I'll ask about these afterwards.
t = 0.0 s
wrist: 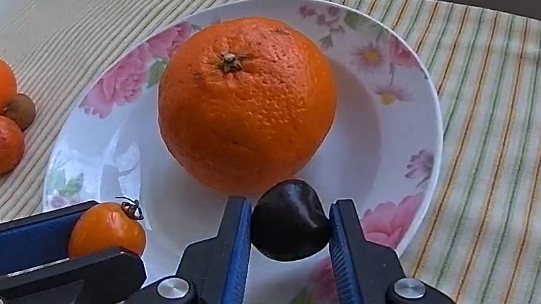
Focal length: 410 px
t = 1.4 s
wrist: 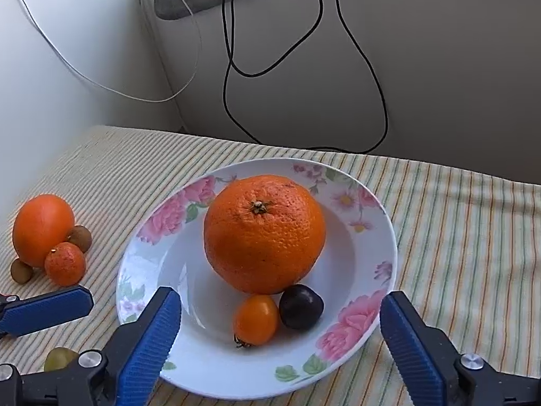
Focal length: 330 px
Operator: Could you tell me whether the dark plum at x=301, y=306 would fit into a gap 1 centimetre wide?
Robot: nope
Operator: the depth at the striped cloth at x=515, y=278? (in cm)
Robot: around 17.2 centimetres
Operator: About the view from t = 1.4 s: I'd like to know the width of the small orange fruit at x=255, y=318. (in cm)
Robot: around 2.6 centimetres
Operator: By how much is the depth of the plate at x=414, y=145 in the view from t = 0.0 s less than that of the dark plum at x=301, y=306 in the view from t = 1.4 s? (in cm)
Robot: 2.7 centimetres
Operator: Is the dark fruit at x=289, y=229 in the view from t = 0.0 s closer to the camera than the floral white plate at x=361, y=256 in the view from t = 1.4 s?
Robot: yep
